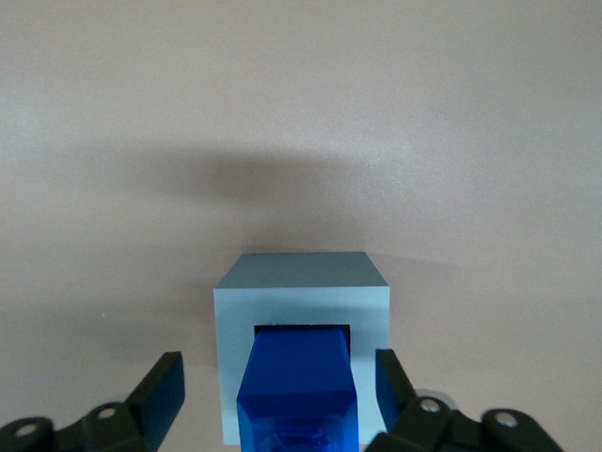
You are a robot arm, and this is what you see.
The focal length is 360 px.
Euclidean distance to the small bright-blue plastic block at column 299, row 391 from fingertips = 25 millimetres.
